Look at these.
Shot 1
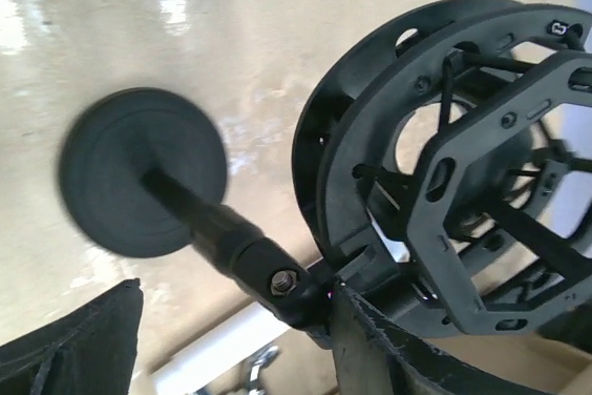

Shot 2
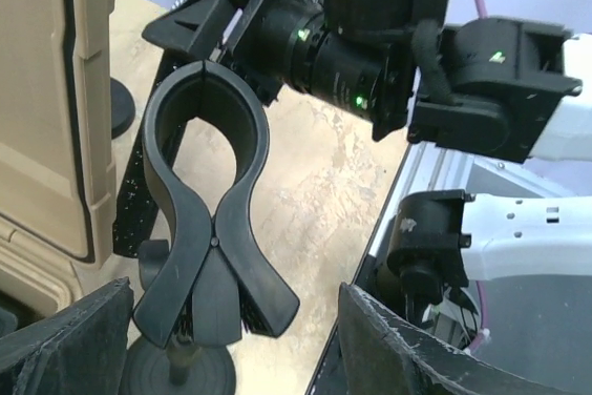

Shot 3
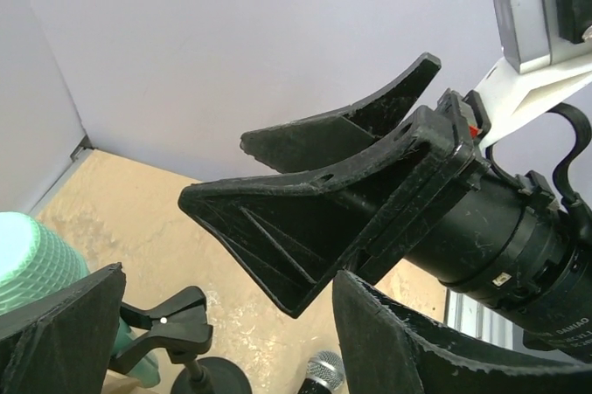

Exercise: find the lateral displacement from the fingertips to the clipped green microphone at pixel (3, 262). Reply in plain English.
Estimate: 8.4 cm left.
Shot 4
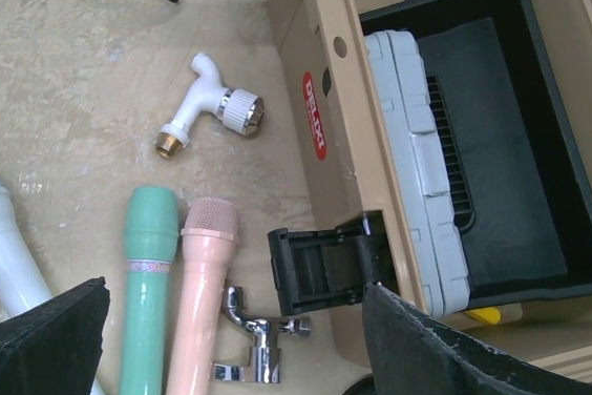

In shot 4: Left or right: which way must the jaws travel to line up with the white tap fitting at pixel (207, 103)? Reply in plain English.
Hmm, left.
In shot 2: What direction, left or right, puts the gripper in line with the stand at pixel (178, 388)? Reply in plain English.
My answer: left.
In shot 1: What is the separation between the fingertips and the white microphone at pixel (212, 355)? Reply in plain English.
Roughly 20.8 cm.
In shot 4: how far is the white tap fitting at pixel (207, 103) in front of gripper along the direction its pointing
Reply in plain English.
It's 27.3 cm.
